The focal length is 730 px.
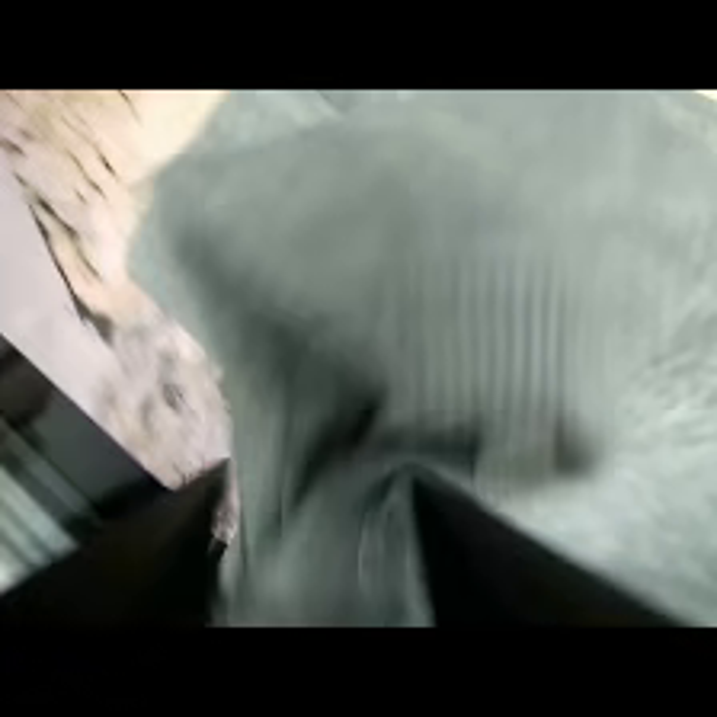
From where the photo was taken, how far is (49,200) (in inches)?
13.69
